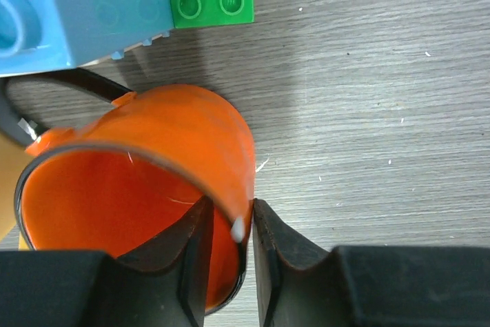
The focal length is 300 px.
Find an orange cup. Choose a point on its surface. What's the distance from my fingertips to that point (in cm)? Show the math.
Where the fingertips would meet: at (231, 203), depth ≈ 14.9 cm
Orange cup: at (119, 174), depth ≈ 16.7 cm
Ahead = object depth − fingertip depth = 16.7 − 14.9 = 1.8 cm
Right of the fingertips ≈ -6.3 cm
Down from the fingertips ≈ -1.4 cm
Straight-line distance = √(ahead² + right² + down²) = √(1.8² + (-6.3)² + (-1.4)²) = 6.7 cm
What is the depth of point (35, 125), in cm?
18.4
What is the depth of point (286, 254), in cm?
7.5
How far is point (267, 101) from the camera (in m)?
0.168
